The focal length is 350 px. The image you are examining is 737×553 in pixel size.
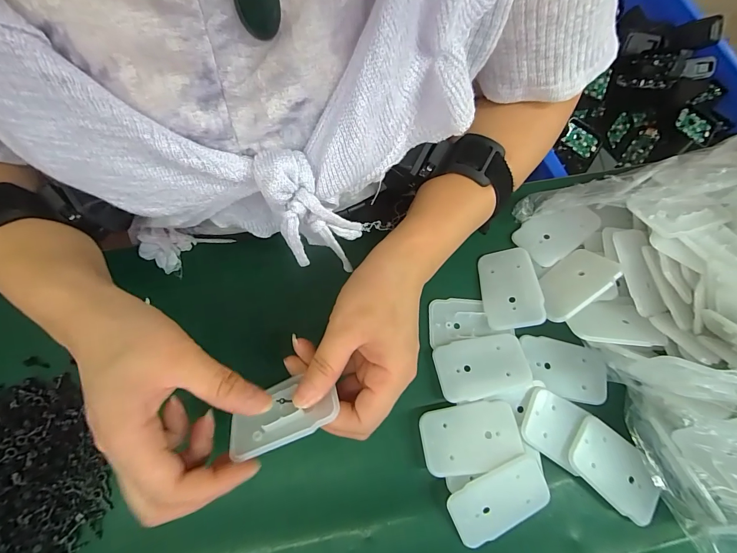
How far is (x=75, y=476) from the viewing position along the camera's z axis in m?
0.246

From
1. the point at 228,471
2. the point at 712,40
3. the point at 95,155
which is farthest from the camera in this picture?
the point at 712,40

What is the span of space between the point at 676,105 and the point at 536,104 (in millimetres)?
449

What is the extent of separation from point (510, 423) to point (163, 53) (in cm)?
28.8

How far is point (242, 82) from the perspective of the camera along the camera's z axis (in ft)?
0.483

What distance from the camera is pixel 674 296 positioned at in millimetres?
256

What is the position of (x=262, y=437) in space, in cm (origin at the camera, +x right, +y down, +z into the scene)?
(-6.3, 9.5, 20.7)

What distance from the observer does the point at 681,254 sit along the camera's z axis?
0.805 feet

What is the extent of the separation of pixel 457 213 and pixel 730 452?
21.0 centimetres

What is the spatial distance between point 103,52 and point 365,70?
0.336 ft

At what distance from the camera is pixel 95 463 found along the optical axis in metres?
0.252

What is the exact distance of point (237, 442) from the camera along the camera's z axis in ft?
0.686

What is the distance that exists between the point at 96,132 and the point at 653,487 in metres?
0.378

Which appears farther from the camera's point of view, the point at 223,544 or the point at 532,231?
the point at 532,231

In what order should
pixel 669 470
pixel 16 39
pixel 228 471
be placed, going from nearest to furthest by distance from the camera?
pixel 16 39 < pixel 228 471 < pixel 669 470

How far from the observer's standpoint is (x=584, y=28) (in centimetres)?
20.9

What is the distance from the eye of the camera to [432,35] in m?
0.153

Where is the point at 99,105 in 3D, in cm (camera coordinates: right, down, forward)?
(-10.7, -6.8, 14.0)

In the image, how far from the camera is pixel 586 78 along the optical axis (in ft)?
0.771

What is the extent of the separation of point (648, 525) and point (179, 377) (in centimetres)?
31.1

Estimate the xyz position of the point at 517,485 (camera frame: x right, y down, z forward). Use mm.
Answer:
(101, 142, 238)

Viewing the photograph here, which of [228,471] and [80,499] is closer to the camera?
[228,471]

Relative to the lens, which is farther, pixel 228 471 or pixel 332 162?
pixel 228 471
